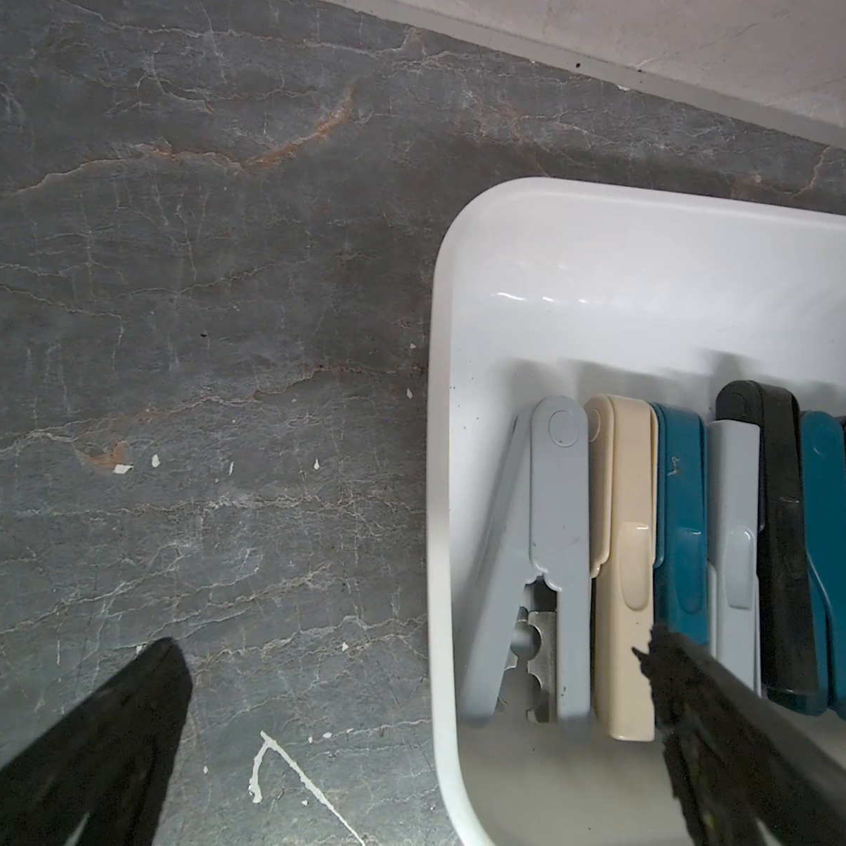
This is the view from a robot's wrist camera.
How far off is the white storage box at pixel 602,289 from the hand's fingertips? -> 224 millimetres.
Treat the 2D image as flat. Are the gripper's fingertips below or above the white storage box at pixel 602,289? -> Below.
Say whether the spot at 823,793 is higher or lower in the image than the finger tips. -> Lower.
